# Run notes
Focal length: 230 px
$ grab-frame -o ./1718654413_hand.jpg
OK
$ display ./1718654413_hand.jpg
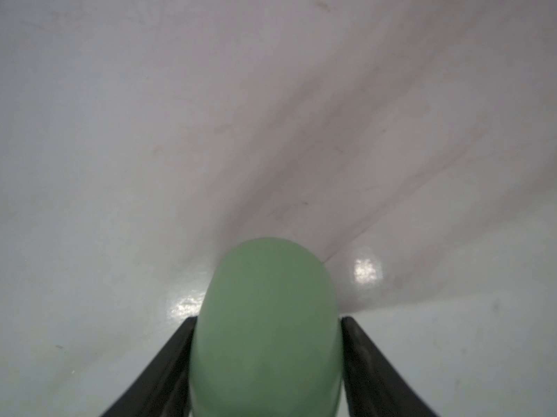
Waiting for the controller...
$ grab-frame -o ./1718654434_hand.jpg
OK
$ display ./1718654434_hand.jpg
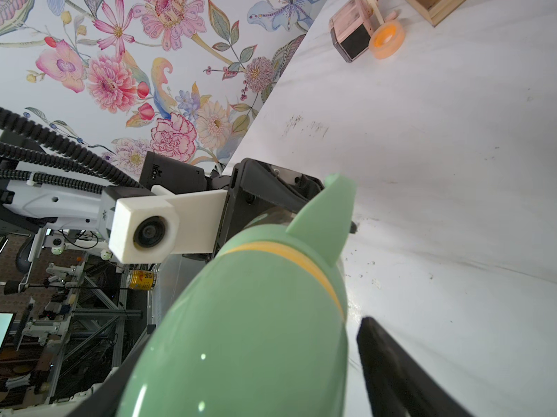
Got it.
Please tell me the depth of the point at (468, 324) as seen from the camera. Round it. The depth is 24 centimeters.
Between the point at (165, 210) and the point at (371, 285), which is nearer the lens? The closer one is the point at (165, 210).
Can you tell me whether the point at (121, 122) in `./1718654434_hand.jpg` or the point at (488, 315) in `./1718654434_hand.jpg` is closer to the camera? The point at (488, 315) in `./1718654434_hand.jpg`, I think.
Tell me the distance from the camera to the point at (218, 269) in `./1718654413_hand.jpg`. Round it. Its depth is about 10 centimeters.
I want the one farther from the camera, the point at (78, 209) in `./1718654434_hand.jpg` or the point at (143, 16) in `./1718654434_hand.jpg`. The point at (143, 16) in `./1718654434_hand.jpg`.
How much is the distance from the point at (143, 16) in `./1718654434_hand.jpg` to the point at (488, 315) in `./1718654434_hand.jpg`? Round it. Approximately 74 centimeters.
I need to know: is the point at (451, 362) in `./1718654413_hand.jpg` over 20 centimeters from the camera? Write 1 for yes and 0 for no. 0
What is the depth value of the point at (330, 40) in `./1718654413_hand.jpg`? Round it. About 8 centimeters from the camera.
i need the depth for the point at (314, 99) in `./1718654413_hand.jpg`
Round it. About 8 centimeters.
